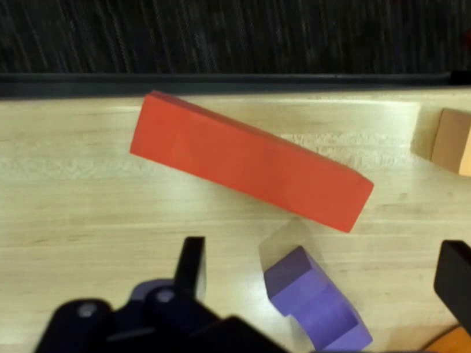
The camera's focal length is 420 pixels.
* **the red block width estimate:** 3.9 cm
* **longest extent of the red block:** 14.8 cm
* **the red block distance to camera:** 24.9 cm
